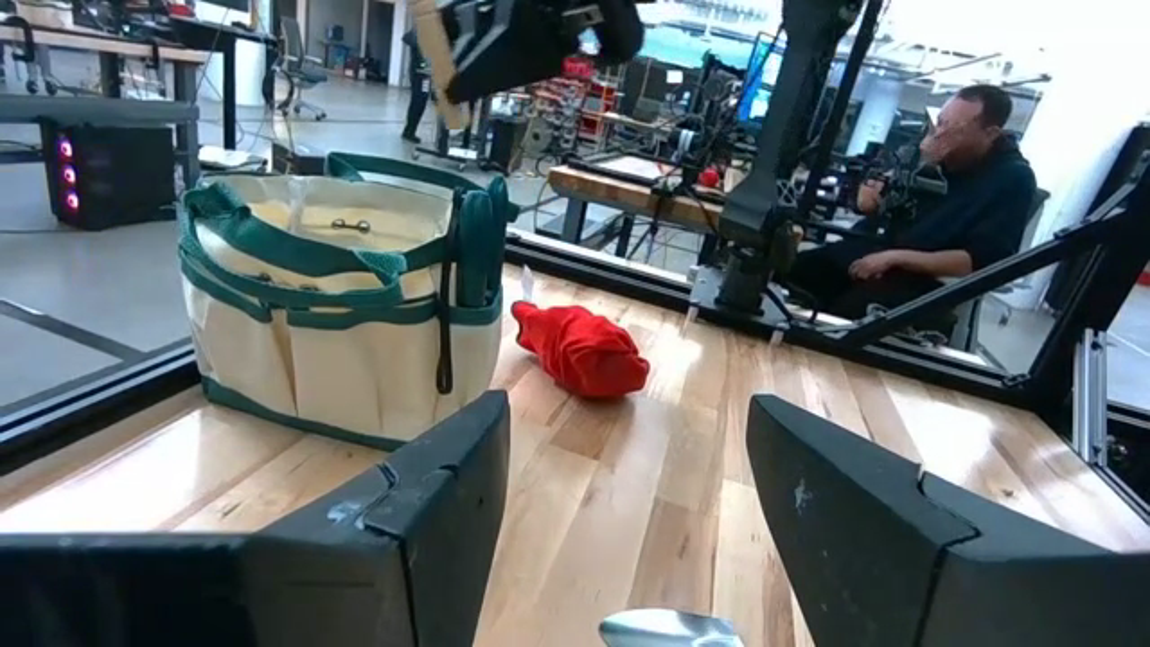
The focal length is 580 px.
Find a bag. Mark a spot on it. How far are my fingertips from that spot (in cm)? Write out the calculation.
Where the fingertips would meet: at (633, 430), depth: about 11.0 cm
Bag: at (345, 297), depth: about 31.4 cm
Forward = object depth - fingertip depth = 31.4 - 11.0 = 20.4 cm
Right of the fingertips: about -13.6 cm
Down from the fingertips: about -3.6 cm
Distance = sqrt(forward^2 + right^2 + down^2) = sqrt(20.4^2 + (-13.6)^2 + (-3.6)^2) = 24.8 cm
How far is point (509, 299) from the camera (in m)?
0.696
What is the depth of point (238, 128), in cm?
354.3
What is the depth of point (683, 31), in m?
3.607
